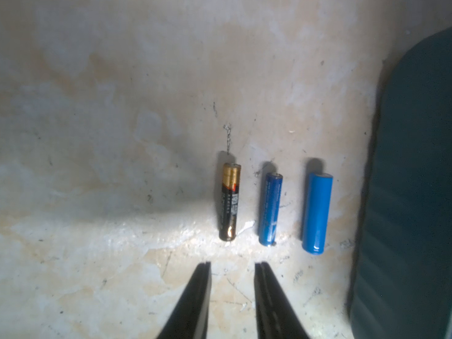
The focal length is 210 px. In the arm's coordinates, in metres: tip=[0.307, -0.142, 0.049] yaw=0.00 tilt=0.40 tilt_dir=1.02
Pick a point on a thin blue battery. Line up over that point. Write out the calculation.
Thin blue battery: at (270, 209)
Where the gripper would land: (229, 240)
Gap right in the picture ≈ 0.025 m
Gap up in the picture ≈ 0.016 m
Picture right, in the arm's axes = (cos(yaw), sin(yaw)) = (cos(0.00), sin(0.00)) = (1.000, 0.000)
Picture up, in the arm's axes = (-sin(yaw), cos(yaw)) = (0.000, 1.000)
Move = gap right · picture right + gap up · picture up = 0.025 · (1.000, 0.000) + 0.016 · (0.000, 1.000) = (0.025, 0.016) m
Target = tip + move = (0.307, -0.142) + (0.025, 0.016) = (0.332, -0.126) m
Distance to move = √(0.025² + 0.016²) = 0.030 m
Already lined up (within 0.02 m)? 0.030 ≥ 0.02, so no
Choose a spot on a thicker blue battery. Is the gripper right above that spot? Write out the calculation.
Thicker blue battery: at (317, 212)
Where the gripper would land: (229, 240)
Gap right in the picture ≈ 0.054 m
Gap up in the picture ≈ 0.013 m
Picture right, in the arm's axes = (cos(yaw), sin(yaw)) = (cos(0.00), sin(0.00)) = (1.000, 0.000)
Picture up, in the arm's axes = (-sin(yaw), cos(yaw)) = (0.000, 1.000)
Move = gap right · picture right + gap up · picture up = 0.054 · (1.000, 0.000) + 0.013 · (0.000, 1.000) = (0.054, 0.013) m
Target = tip + move = (0.307, -0.142) + (0.054, 0.013) = (0.361, -0.129) m
Distance to move = √(0.054² + 0.013²) = 0.056 m
Lined up (within 0.02 m)? 0.056 ≥ 0.02, so no
